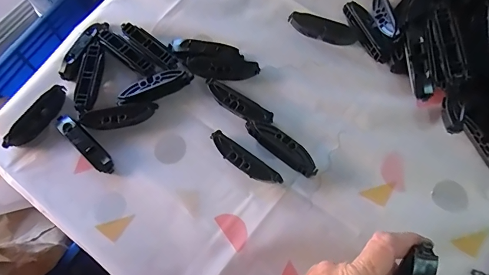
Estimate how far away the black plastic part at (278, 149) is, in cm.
37.1
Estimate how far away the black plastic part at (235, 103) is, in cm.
38.7
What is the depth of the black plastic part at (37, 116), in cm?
40.1
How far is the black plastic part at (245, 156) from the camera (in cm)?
36.7
